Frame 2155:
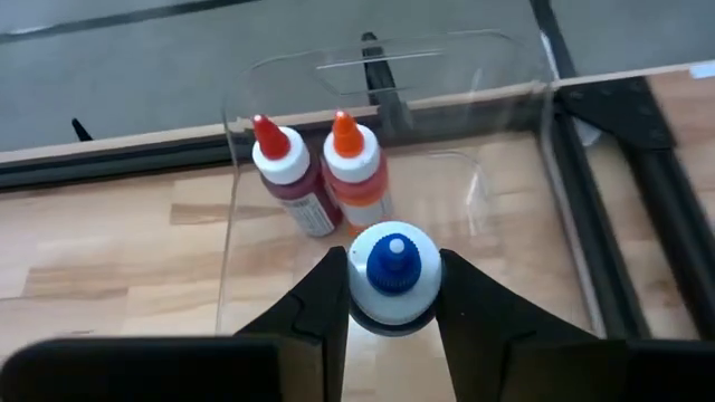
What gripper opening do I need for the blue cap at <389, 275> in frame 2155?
1.5cm.
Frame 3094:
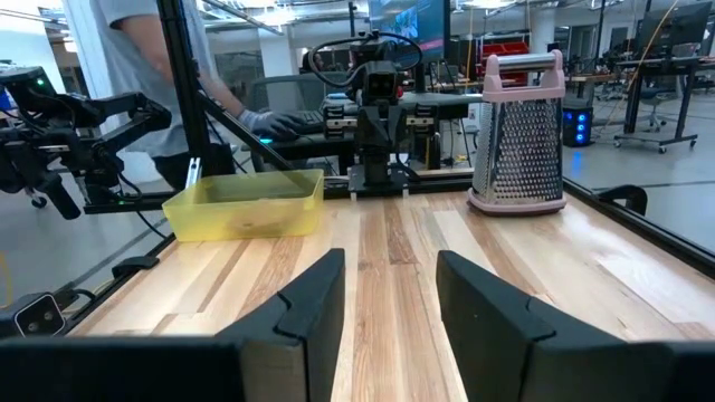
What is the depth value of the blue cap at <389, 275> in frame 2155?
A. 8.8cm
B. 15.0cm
A
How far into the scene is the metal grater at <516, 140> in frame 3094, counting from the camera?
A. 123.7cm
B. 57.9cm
B
